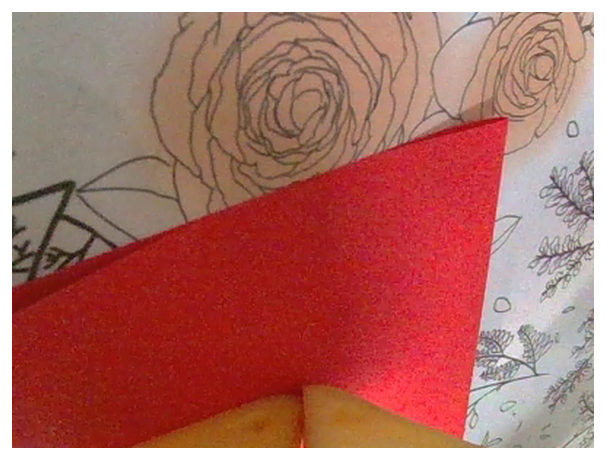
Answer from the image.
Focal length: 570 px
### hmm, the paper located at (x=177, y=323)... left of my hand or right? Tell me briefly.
Left, judging by the image.

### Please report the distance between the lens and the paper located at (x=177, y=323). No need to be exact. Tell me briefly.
Around 71 millimeters.

